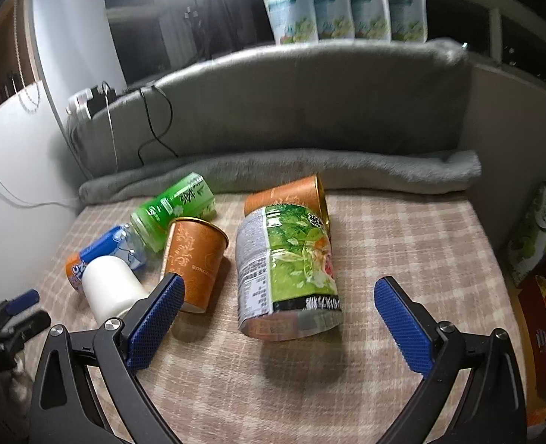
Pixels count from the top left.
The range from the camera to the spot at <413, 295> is eighteen centimetres.
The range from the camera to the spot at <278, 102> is twenty-nine centimetres.
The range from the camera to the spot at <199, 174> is thirty-five centimetres.
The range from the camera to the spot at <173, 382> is sixteen centimetres.
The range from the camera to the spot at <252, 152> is thirty-four centimetres.
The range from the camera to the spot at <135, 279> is twenty-one centimetres.
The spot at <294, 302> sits thirteen centimetres from the camera.
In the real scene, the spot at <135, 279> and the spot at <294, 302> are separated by eighteen centimetres, point to point.
